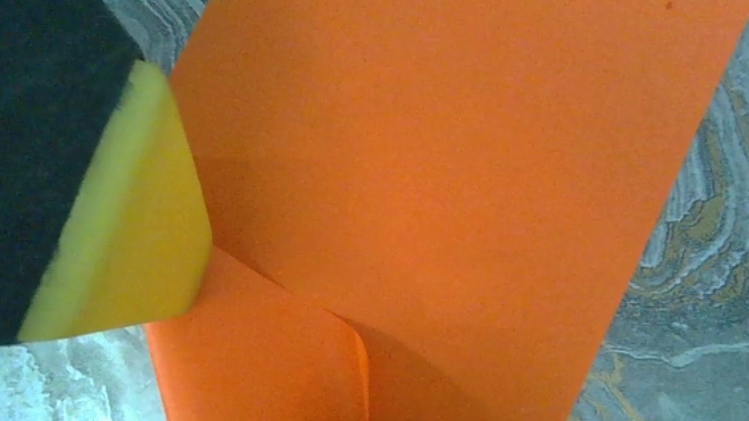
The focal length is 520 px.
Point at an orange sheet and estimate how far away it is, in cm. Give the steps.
Pixel: (439, 135)
Opposite edges: (202, 21), (653, 223)
Size in pixels = √((653 − 202)² + (223 − 21)²) = 494 px
True size ≈ 10.0 cm
Depth = focal length × true size / size in pixels = 520 × 10.0 / 494 = 10.5 cm
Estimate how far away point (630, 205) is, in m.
0.10
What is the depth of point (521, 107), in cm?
10.0
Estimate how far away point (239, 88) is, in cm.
10.6
